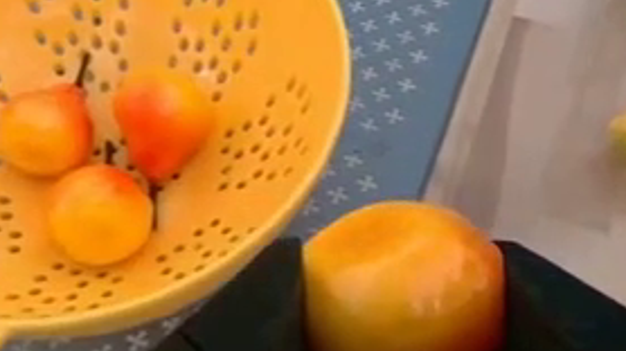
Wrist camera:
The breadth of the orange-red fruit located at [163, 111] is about 31 millimetres.
